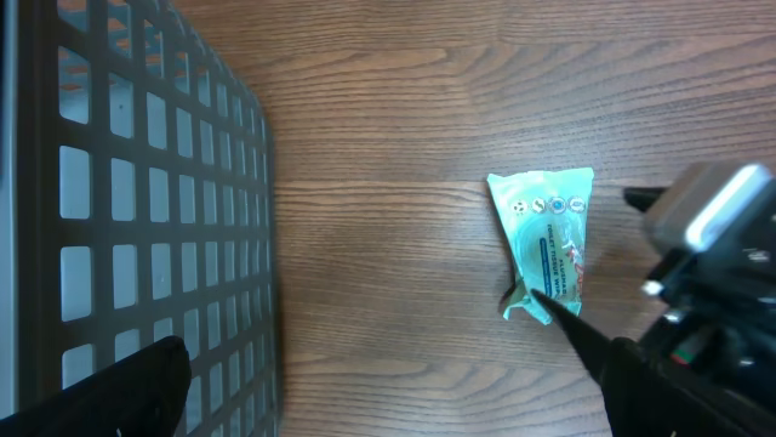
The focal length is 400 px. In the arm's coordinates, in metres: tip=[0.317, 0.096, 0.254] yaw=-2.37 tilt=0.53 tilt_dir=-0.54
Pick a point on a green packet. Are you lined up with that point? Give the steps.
Green packet: pixel (540, 198)
Going straight down, the gripper lands at: (431, 275)
Error right in the image ≈ 0.092 m
Error up in the image ≈ 0.068 m
Image right, in the arm's axes = (cos(yaw), sin(yaw)) = (cos(-2.37), sin(-2.37)) = (-0.717, -0.697)
Image up, in the arm's axes = (-sin(yaw), cos(yaw)) = (0.697, -0.717)
Move = error right × image right + error up × image up = 0.092 × (-0.717, -0.697) + 0.068 × (0.697, -0.717) = (-0.019, -0.113) m
New position = tip + move = (0.317, 0.096) + (-0.019, -0.113) = (0.298, -0.017) m
Length of the move = √((-0.019)² + (-0.113)²) = 0.115 m
Lined up (within 0.02 m)? 0.115 ≥ 0.02, so no
